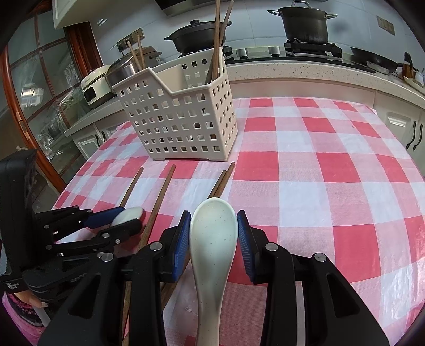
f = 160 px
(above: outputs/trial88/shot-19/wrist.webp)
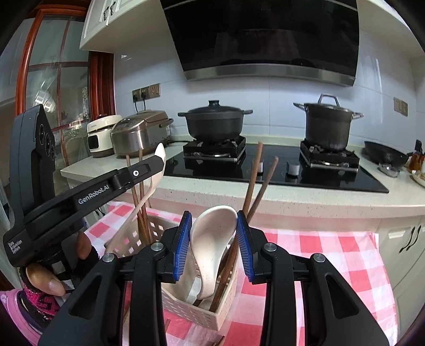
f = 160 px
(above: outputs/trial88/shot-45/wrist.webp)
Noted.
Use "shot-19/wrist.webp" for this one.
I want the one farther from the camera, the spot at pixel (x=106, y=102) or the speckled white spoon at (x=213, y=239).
spot at pixel (x=106, y=102)
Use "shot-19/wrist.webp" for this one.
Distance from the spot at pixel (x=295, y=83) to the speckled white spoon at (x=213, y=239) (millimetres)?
408
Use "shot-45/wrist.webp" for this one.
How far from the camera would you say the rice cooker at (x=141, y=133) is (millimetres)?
697
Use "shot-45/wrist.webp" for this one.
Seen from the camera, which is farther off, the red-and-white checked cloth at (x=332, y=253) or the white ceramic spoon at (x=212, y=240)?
red-and-white checked cloth
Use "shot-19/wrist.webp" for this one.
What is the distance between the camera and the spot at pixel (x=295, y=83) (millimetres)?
329
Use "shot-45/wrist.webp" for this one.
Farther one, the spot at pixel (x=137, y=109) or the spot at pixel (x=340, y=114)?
spot at pixel (x=137, y=109)
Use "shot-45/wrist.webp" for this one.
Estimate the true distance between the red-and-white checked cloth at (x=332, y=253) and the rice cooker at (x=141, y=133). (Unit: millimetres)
830
